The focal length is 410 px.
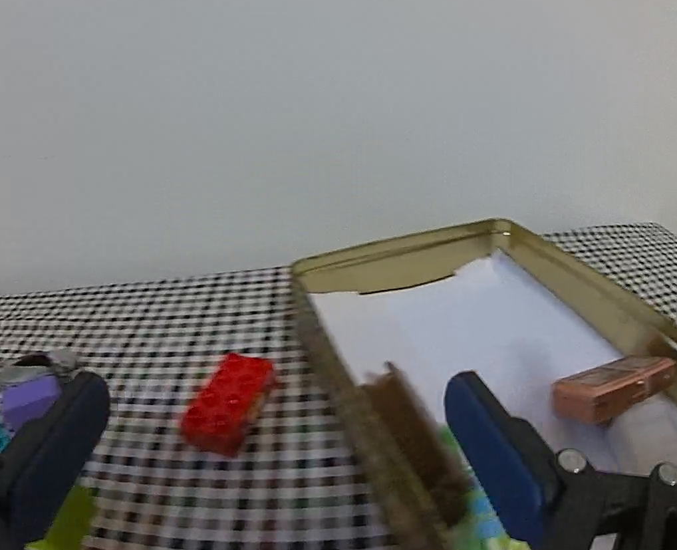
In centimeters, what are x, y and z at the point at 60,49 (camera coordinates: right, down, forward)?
(-23.5, -19.7, 25.4)

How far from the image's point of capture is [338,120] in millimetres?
331

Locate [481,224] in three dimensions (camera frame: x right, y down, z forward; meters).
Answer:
(0.119, -0.040, 0.322)

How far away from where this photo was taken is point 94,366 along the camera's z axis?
0.25m

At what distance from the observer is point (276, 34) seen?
0.942 ft

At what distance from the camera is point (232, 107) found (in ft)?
1.02

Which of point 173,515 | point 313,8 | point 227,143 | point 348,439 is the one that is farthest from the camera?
point 227,143

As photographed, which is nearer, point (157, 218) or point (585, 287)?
point (585, 287)

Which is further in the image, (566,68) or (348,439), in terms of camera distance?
(566,68)

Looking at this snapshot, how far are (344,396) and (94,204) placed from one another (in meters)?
0.29

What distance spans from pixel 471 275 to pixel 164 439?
25.3 cm

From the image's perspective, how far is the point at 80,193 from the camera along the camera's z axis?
1.049 feet

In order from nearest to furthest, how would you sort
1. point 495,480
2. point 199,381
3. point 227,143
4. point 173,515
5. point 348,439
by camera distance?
1. point 495,480
2. point 173,515
3. point 348,439
4. point 199,381
5. point 227,143

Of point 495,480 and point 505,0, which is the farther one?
point 505,0

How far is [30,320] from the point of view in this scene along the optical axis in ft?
0.98

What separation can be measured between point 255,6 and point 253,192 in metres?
0.16

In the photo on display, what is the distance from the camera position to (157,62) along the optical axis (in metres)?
0.28

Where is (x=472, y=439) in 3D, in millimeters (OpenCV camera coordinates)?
(35, 41, 93)

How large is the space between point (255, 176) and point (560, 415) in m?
0.29

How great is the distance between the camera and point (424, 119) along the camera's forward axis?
0.34m

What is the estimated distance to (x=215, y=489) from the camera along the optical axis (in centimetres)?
17.5

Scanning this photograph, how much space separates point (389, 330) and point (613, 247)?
29.5 cm

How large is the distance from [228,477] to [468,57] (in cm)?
36.6
